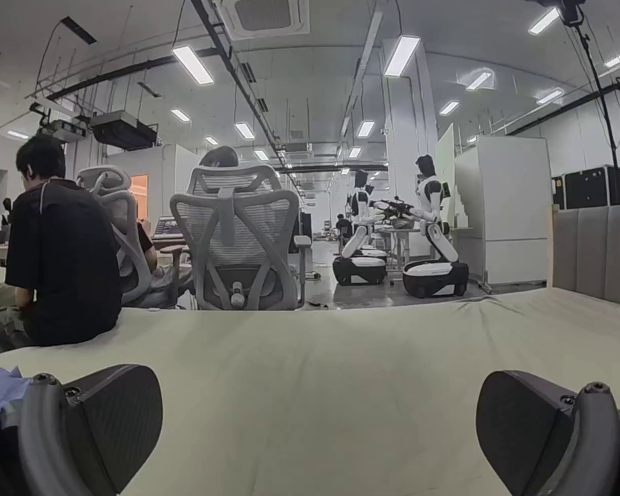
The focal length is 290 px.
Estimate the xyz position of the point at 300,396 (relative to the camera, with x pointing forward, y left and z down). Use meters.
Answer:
(0.493, 0.019, 0.276)

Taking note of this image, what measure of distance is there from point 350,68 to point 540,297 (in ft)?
22.32

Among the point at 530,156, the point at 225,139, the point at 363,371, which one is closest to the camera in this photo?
the point at 363,371

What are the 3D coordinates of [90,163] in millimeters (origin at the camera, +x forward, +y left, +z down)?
(5673, 5536, -2038)

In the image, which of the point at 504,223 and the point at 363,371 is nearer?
the point at 363,371

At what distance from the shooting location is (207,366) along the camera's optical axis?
0.61 metres

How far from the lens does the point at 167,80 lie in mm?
5779

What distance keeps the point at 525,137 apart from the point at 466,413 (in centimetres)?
346.8

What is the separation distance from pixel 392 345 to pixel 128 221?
1.32 m

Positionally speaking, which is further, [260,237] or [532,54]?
[532,54]

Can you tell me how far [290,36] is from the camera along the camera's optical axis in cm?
506.0

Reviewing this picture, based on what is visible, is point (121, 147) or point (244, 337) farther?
point (121, 147)

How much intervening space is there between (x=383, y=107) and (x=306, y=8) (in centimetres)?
425.7

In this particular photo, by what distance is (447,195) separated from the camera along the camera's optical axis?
2809 mm

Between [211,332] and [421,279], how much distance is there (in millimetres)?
2431

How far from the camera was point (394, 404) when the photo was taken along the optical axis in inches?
17.47

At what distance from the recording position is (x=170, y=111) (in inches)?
268.60

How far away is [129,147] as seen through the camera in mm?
6116

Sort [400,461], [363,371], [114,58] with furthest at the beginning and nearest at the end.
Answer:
[114,58] → [363,371] → [400,461]

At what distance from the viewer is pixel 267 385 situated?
1.764 feet

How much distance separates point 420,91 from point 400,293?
187.78 inches

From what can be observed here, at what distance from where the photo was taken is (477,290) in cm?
286.4

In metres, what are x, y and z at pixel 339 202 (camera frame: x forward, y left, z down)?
(7.710, -0.794, -1.228)
